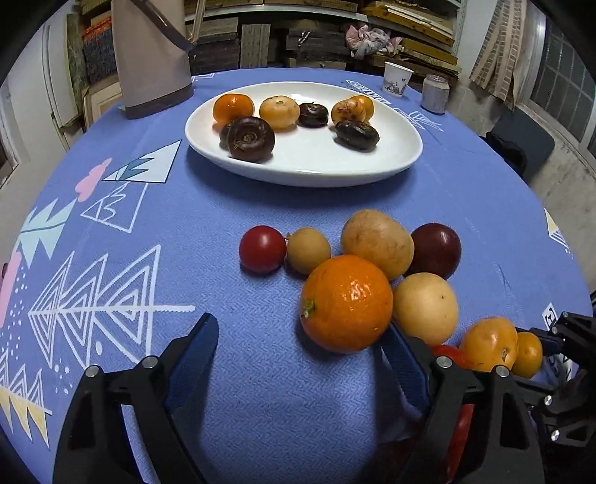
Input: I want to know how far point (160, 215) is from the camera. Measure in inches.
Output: 6.4 in
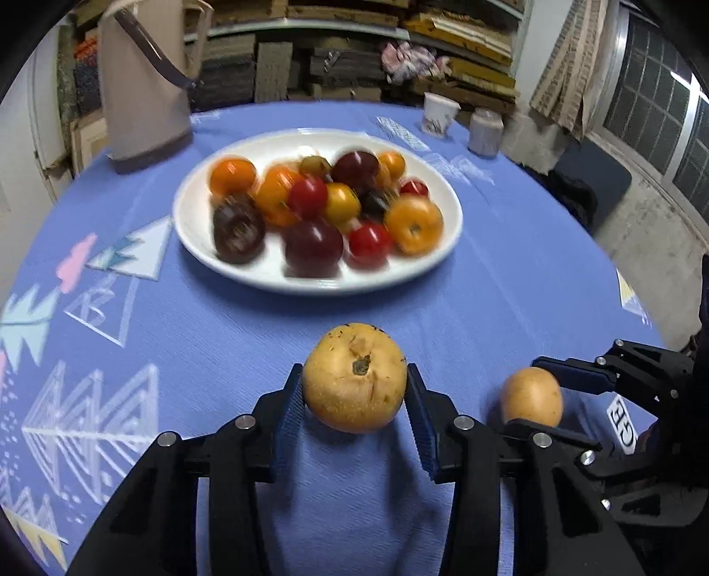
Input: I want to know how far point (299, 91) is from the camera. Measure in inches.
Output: 47.8 in
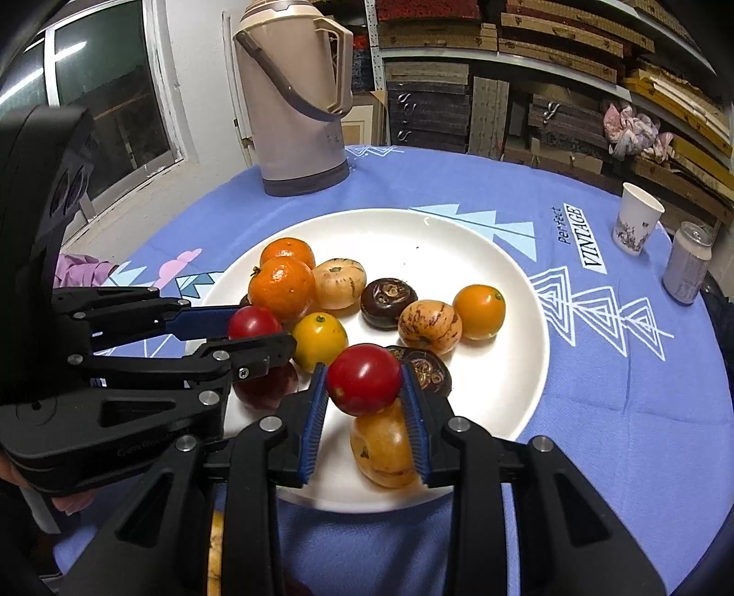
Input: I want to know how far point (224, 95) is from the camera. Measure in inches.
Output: 40.5 in
